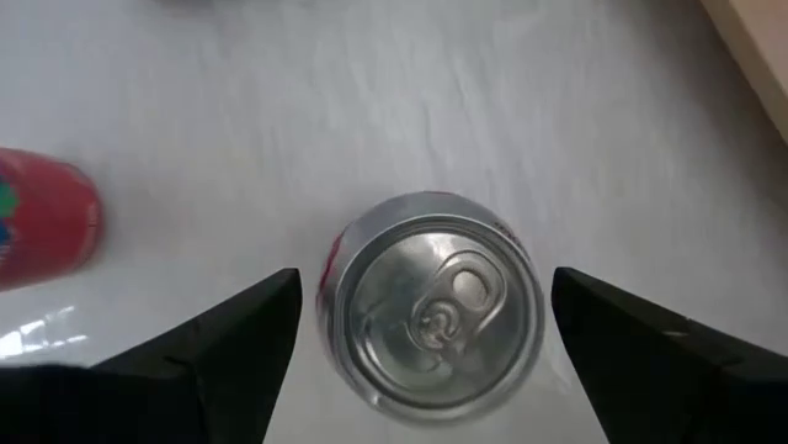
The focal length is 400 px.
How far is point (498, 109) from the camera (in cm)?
22.6
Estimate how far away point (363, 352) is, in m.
0.105
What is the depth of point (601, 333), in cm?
9.1
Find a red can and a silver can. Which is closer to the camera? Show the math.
Red can: pixel (51, 207), depth ≈ 17.5 cm
Silver can: pixel (431, 304), depth ≈ 10.5 cm
Comparison: 10.5 < 17.5
Answer: silver can
